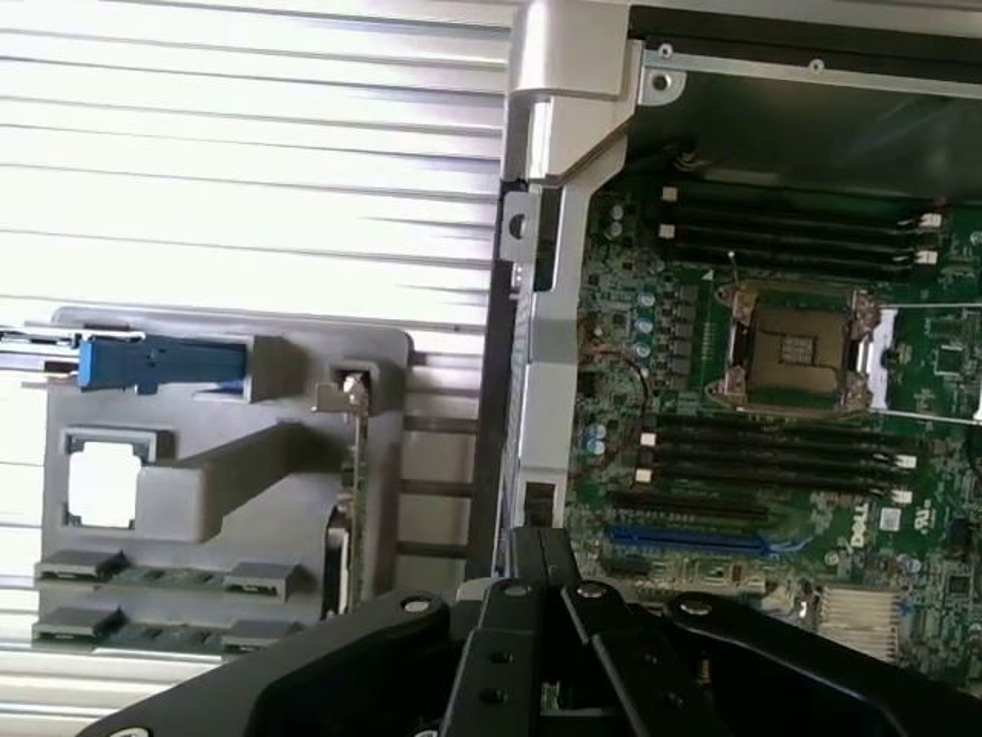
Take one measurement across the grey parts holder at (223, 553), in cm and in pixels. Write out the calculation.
True span ≈ 21.1 cm
Edge pixels: (44, 471), (398, 497)
Span in the image = √((398 - 44)² + (497 - 471)²) = 355 px
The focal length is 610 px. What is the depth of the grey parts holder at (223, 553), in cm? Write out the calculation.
Depth = focal length · true span / span in the image = 610 · 21.1 / 355 = 36.3 cm
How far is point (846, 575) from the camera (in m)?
0.361
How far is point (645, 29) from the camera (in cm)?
19.6
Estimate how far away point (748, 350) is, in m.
0.350
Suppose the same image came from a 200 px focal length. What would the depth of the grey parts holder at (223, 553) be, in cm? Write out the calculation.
Depth = focal length · true span / span in the image = 200 · 21.1 / 355 = 11.9 cm
